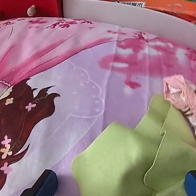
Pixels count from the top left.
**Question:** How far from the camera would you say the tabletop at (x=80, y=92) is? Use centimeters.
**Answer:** 16.7

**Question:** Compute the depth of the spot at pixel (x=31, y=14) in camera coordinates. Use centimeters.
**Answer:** 34.0

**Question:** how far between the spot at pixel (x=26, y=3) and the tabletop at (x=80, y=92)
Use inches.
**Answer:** 12.6

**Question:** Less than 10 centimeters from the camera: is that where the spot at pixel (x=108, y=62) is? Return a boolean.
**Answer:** False

